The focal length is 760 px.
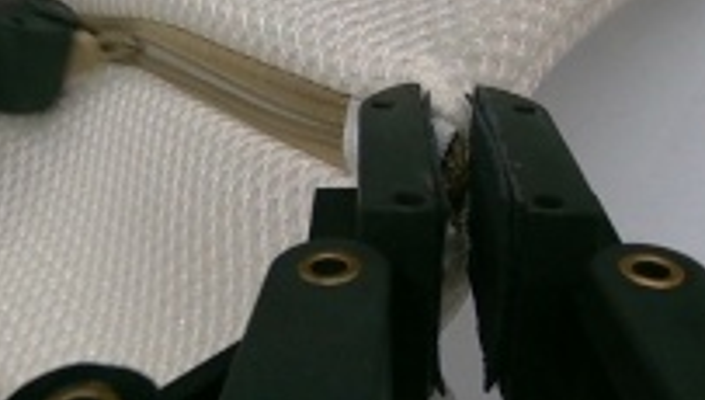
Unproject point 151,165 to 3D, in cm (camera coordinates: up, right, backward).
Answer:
(0.8, -4.4, -16.8)

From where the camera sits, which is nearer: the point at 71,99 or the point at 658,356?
the point at 658,356

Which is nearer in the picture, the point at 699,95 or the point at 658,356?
the point at 658,356

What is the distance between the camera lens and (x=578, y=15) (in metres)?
0.142

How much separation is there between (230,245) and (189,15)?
54 millimetres

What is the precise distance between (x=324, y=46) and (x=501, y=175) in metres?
0.061

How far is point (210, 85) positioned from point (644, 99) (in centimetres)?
12.3

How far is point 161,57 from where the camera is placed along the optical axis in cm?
17.5

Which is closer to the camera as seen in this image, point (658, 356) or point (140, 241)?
point (658, 356)

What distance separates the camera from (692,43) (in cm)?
22.0

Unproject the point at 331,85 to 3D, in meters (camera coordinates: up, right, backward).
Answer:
(0.021, -0.004, -0.138)

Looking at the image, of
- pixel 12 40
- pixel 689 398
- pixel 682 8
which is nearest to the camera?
pixel 689 398

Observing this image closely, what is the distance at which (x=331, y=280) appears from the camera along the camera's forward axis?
0.232 ft

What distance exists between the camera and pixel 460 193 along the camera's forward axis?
0.107 meters

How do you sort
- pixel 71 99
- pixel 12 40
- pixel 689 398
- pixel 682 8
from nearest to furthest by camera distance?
pixel 689 398 < pixel 12 40 < pixel 71 99 < pixel 682 8

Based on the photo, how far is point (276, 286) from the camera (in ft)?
0.229

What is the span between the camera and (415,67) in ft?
0.397

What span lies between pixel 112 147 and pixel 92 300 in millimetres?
36

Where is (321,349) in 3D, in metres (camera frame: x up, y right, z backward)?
(-0.012, -0.002, -0.062)

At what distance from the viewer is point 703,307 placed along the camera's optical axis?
2.54 inches

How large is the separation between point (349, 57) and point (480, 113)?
1.54 inches

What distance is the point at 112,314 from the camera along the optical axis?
153mm

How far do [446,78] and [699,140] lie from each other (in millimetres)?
115
